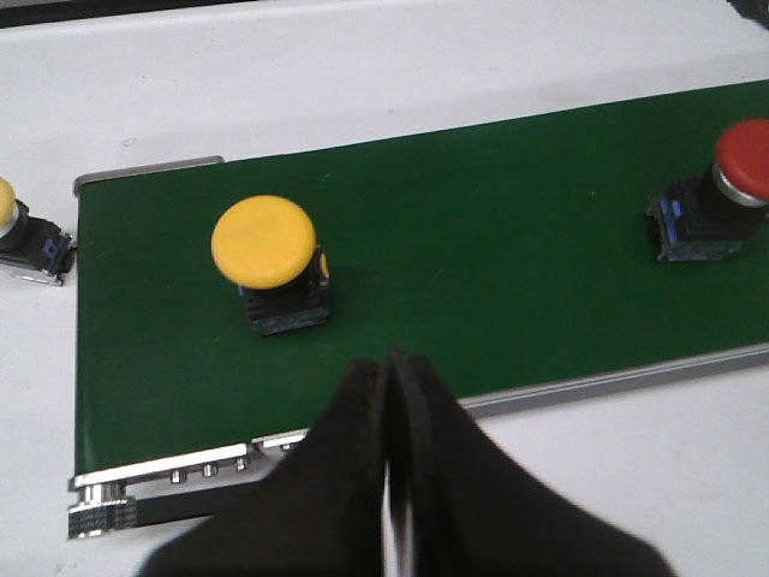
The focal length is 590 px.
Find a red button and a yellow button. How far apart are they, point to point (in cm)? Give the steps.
Red button: at (743, 144), depth ≈ 25.0 cm
Yellow button: at (262, 239), depth ≈ 23.1 cm
Difference in the image plane ≈ 20.3 cm
Depth difference = 25.0 − 23.1 = 1.9 cm
Distance = √(difference in the image plane² + depth difference²) = √(20.3² + 1.9²) = 20.4 cm
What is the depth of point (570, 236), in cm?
30.5
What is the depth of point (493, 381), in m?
0.275
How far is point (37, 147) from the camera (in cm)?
40.3
